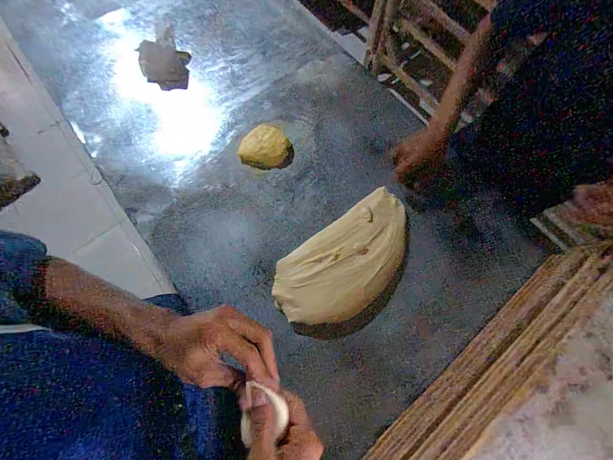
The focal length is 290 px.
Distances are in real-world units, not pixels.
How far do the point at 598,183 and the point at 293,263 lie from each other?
0.51m

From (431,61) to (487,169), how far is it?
0.24m

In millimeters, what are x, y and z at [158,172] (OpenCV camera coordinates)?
(-318, -123, 610)

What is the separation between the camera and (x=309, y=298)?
500 millimetres

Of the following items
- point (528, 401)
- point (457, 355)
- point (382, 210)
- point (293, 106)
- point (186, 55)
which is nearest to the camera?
point (528, 401)

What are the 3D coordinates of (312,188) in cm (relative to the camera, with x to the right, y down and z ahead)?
(1.2, -8.9, 61.0)

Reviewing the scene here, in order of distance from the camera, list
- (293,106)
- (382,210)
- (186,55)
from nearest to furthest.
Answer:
(382,210)
(293,106)
(186,55)

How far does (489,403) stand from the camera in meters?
0.37

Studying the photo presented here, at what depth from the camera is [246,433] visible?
0.27 m

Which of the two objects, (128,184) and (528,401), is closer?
(528,401)

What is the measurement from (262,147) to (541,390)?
1.919 ft

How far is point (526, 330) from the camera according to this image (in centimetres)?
43.3

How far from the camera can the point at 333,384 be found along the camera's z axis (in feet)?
1.59

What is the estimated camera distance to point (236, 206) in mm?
584

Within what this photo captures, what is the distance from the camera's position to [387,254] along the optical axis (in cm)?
53.1

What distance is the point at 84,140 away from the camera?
657 millimetres

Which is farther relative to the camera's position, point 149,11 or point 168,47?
point 149,11

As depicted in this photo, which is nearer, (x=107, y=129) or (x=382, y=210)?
(x=382, y=210)

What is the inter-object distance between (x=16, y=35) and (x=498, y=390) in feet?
4.91

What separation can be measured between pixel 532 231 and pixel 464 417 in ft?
1.13

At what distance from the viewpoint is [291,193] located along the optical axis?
601 millimetres

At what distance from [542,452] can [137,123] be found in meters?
0.90

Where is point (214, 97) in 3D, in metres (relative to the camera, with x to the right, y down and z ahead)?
(-0.223, -0.319, 0.688)
